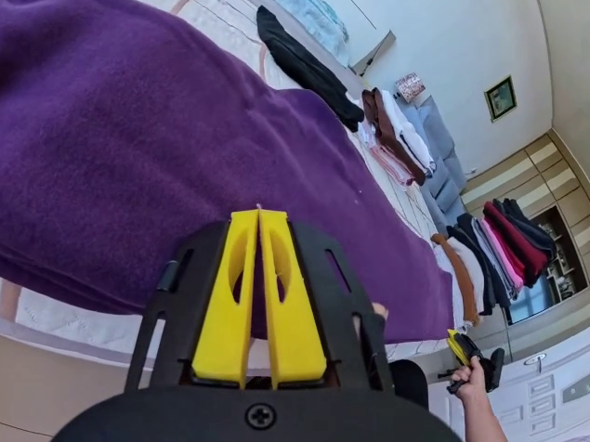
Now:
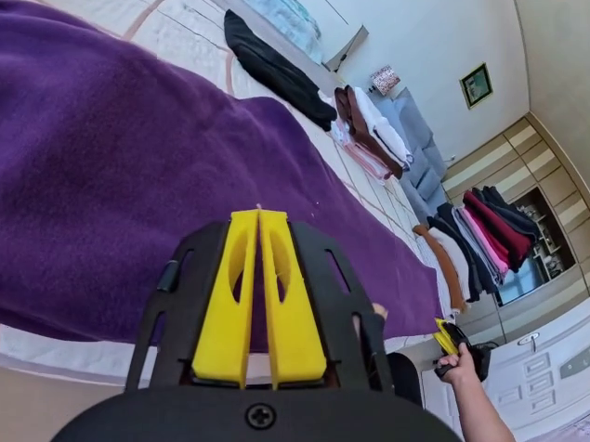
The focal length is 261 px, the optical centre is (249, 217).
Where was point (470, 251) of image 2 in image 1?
[487, 263]
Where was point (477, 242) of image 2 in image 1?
[494, 255]
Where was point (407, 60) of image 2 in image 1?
[432, 69]
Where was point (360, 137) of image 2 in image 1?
[385, 141]
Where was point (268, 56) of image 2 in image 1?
[298, 52]
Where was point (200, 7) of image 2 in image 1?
[233, 2]
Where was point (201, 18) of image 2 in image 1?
[234, 11]
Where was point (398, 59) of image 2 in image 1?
[423, 67]
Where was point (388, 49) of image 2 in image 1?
[414, 56]
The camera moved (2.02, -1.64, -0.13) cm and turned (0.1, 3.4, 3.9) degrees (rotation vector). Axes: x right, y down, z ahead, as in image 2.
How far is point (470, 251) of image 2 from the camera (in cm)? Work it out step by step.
Match in image 1: (487, 263)
Lens distortion: too large to triangulate
Depth ≈ 89.1 cm
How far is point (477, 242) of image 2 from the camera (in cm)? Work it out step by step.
Match in image 1: (494, 255)
Lens distortion: too large to triangulate
Depth ≈ 86.2 cm
